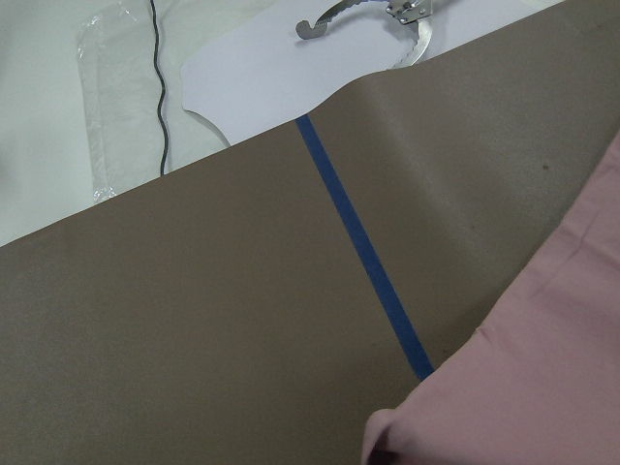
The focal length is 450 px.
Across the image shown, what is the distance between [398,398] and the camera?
9.27 inches

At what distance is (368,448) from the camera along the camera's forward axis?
22.6 cm

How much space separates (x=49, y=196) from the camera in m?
0.49

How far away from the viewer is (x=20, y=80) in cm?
59.8

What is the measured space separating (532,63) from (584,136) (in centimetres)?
6.8

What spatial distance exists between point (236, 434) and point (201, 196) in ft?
0.53

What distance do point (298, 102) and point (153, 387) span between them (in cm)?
31.8

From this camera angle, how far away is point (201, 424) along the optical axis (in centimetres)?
25.1

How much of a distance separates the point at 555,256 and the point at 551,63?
5.69 inches

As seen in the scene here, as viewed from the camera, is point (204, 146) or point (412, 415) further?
point (204, 146)

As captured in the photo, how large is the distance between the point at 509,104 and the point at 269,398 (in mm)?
242

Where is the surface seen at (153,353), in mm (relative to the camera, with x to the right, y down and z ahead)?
(-96, 72, 276)

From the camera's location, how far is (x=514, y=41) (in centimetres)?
32.3

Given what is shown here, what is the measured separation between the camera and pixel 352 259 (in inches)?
10.83

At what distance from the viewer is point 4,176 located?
0.52 meters

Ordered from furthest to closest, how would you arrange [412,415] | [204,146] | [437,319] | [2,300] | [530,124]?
[204,146]
[2,300]
[530,124]
[437,319]
[412,415]

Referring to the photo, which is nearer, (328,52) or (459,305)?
(459,305)

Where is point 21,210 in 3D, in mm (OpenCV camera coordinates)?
(-318, -27, 494)

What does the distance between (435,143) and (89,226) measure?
0.25 m

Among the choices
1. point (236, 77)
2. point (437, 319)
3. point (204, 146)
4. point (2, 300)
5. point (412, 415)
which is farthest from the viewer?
point (236, 77)

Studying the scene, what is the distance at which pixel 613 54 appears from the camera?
0.30 m

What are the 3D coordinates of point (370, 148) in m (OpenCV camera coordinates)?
(0.041, -0.059, 0.306)
